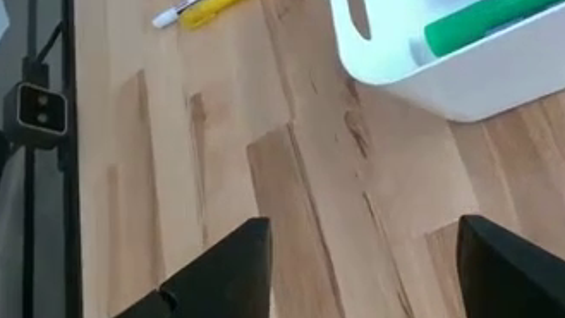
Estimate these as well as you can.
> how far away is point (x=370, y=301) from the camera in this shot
288 millimetres
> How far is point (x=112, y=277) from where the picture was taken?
424 millimetres
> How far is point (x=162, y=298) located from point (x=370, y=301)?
229 millimetres
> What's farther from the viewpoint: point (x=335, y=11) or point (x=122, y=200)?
point (x=122, y=200)
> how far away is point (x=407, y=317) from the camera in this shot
273 millimetres
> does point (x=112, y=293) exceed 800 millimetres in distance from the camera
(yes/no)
no
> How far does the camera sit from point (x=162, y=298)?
74 millimetres
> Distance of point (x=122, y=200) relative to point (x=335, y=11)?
262 millimetres
